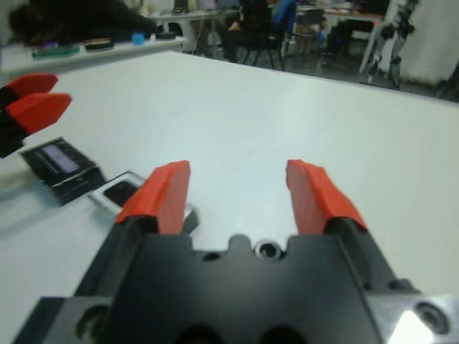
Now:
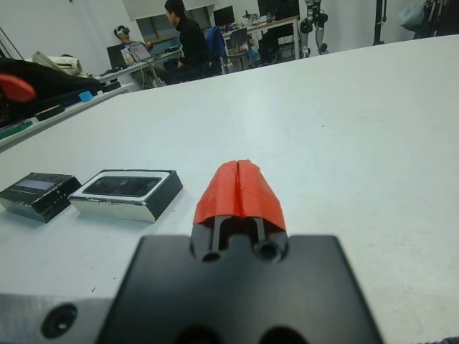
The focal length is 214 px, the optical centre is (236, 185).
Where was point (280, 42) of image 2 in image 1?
[353, 35]
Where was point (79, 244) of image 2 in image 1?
[84, 254]
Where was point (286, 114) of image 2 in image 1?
[333, 168]
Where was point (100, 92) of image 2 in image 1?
[153, 38]
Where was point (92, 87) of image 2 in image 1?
[147, 29]
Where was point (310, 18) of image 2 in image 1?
[395, 24]
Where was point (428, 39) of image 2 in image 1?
out of view
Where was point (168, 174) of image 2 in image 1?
[190, 214]
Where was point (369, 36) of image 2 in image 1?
[449, 66]
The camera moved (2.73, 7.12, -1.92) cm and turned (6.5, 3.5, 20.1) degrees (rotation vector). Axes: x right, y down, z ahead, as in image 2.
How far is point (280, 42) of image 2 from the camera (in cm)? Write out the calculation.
Match in image 1: (353, 35)
Lens distortion: small
With the camera's turn undone = (353, 35) rotated by (-6.5, -3.5, -20.1) degrees = (280, 46)
Disparity in y = 46 - 42 = 4 px, too small to triangulate
Depth ≈ 316.4 cm
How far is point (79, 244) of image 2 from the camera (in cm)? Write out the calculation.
Match in image 1: (84, 254)
Lens distortion: small
With the camera's turn undone = (84, 254) rotated by (-6.5, -3.5, -20.1) degrees = (95, 342)
Disparity in y = 342 - 244 = 98 px
Pixels from centre = 342 - 185 = 157 px
Depth = (focal length × move down - pixels from centre × move ahead) / disparity = (214 × 7.12 - 157 × (-1.92)) / 98 = (1523.68 - (-301.44)) / 98 = 1825.12 / 98 = 18.6 cm
